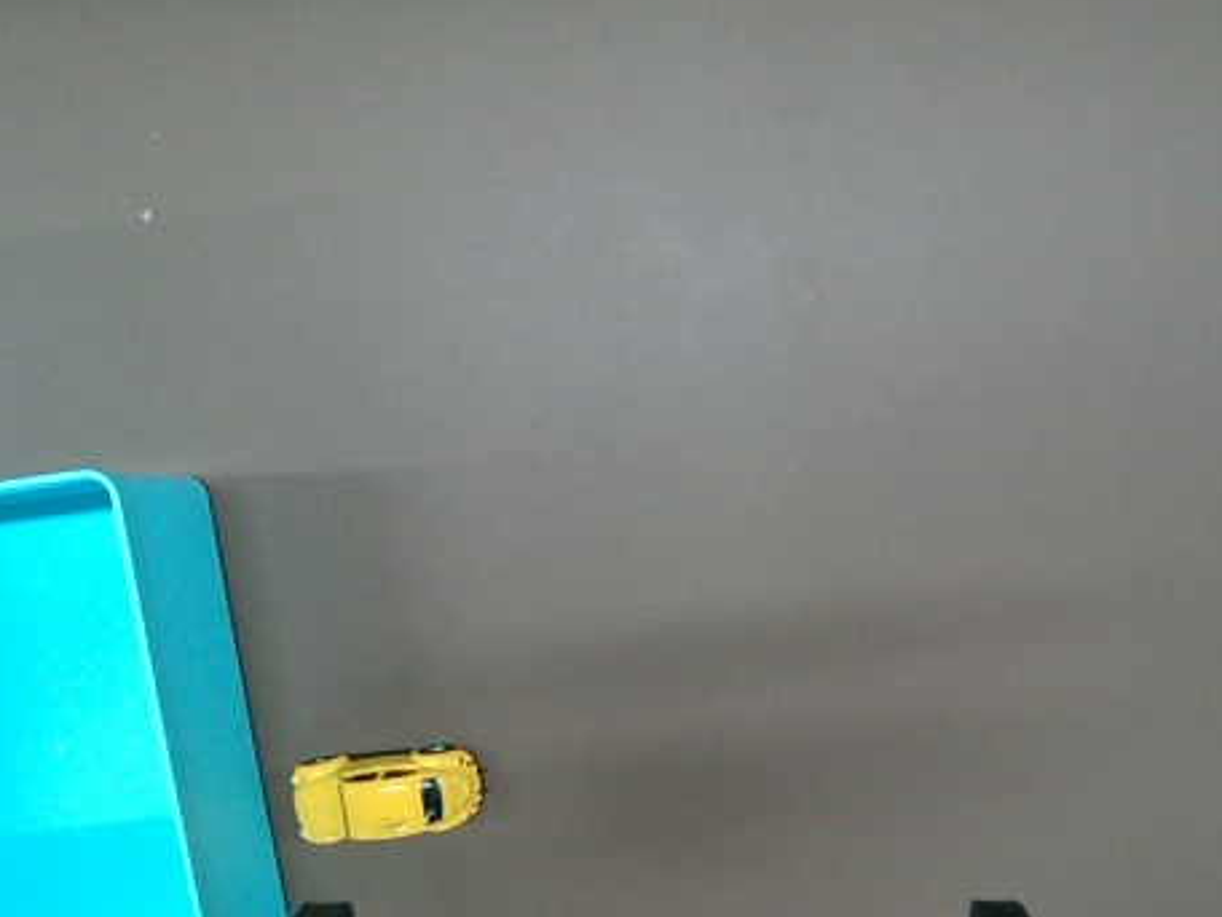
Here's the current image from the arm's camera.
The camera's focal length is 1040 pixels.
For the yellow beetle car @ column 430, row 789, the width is 47 millimetres.
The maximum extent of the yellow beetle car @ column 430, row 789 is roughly 106 millimetres.
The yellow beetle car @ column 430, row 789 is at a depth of 576 millimetres.
